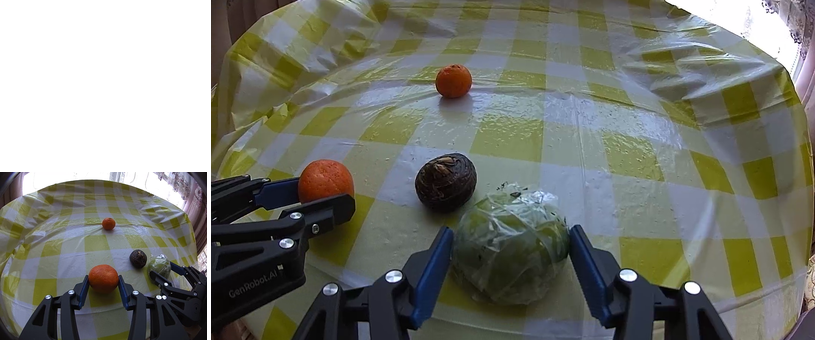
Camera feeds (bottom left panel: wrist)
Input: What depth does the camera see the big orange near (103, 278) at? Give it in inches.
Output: It's roughly 3.8 in from the lens.
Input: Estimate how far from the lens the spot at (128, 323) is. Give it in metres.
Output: The spot at (128, 323) sits about 0.092 m away.
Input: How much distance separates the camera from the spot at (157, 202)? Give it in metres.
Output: About 0.345 m.
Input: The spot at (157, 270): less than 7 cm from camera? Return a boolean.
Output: false
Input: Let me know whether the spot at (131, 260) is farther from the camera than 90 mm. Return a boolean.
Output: true
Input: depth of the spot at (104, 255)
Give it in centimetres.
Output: About 16.7 cm.
